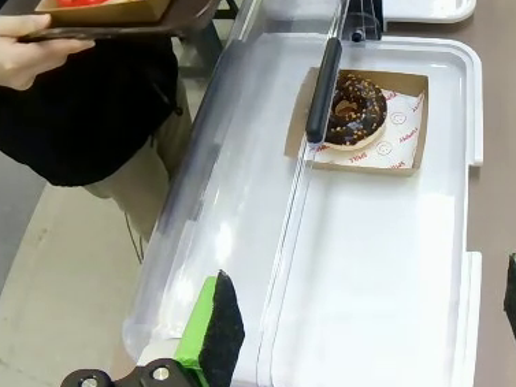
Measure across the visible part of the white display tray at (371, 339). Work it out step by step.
Real size ≈ 30.2 cm
Opposite edges: (166, 221), (465, 241)
Size in the image = √((465 − 166)² + (241 − 221)²) = 300 px
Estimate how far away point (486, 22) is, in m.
0.656
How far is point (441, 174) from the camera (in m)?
0.518
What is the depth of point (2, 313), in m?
1.375
